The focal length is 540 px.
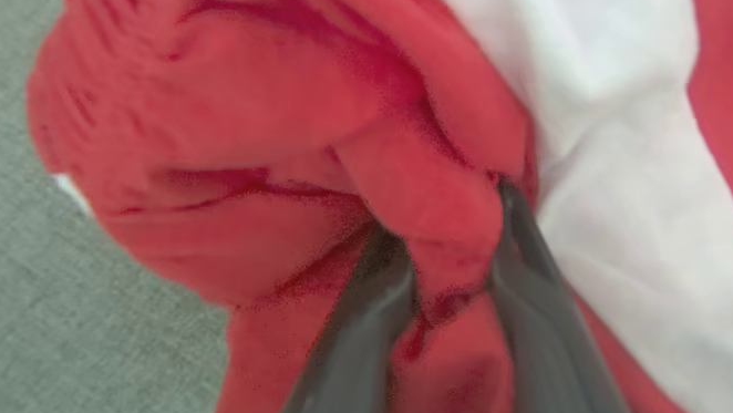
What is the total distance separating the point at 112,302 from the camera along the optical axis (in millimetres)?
129

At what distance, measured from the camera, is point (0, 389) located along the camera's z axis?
0.124m

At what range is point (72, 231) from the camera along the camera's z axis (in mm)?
131

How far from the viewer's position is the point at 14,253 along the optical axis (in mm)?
130

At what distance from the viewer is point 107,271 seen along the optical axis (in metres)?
0.130

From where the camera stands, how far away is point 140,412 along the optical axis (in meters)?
0.126

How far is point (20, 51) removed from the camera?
138 millimetres

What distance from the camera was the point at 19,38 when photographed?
138 millimetres

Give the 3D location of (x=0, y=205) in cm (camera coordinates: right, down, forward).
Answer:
(-8.1, 0.0, 13.1)

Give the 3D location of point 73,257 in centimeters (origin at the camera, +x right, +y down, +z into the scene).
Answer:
(-6.5, 1.1, 13.0)

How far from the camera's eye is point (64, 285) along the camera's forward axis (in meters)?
0.129
